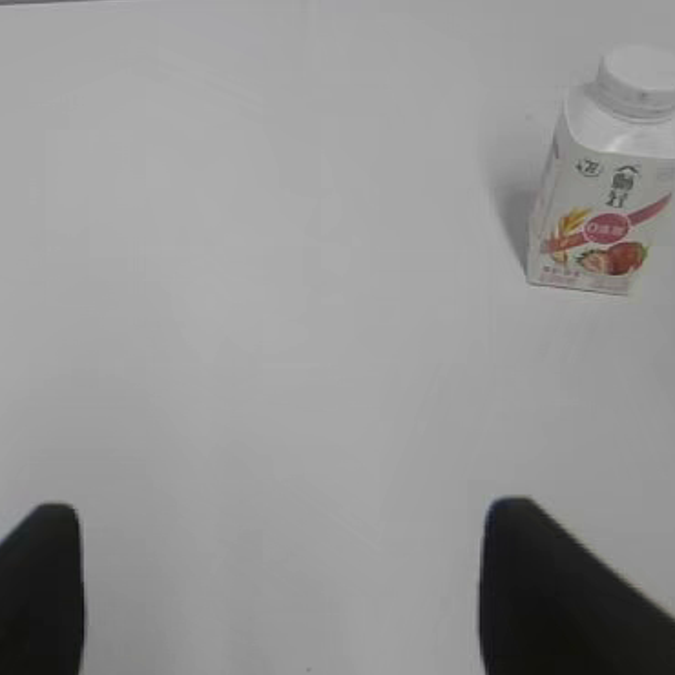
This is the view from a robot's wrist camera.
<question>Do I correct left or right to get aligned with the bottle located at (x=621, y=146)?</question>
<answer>right</answer>
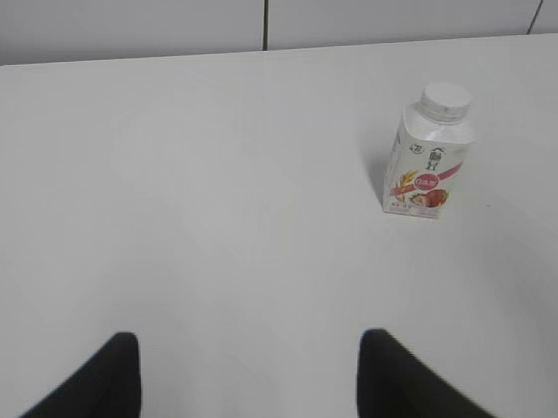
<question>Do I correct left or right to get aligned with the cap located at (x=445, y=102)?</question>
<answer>right</answer>
